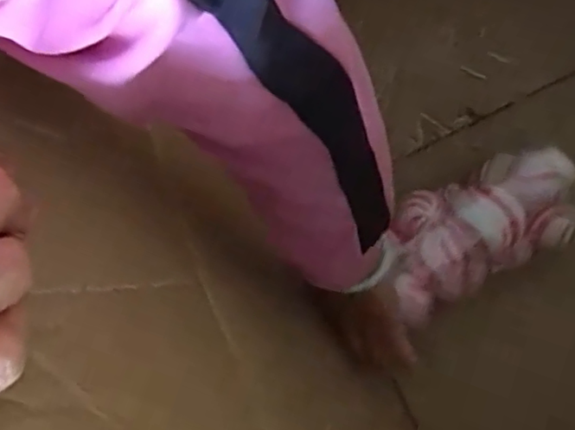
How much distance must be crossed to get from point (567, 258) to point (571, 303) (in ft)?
0.196

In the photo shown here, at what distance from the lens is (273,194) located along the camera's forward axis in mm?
322

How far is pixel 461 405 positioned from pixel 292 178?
0.703 metres

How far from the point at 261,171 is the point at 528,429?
71.5 centimetres

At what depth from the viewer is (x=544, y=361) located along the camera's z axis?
0.854 m

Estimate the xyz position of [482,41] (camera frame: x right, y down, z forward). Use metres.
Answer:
(0.221, -0.201, 0.710)

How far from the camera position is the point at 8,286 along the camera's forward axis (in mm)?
159

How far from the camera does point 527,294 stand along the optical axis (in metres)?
0.876

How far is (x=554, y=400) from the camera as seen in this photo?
839mm

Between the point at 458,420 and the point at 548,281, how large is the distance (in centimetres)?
23.2

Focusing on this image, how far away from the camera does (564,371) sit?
2.761ft

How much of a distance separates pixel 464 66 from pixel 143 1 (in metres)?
0.627

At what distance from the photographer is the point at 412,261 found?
0.580 meters

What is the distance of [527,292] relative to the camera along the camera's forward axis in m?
0.874

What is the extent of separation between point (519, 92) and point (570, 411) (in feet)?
1.397

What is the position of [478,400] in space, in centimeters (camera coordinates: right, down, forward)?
(26.6, 26.1, 88.1)

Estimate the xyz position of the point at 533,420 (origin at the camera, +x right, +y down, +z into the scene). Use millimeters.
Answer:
(326, 274, 845)

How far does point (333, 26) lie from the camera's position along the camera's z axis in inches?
9.18
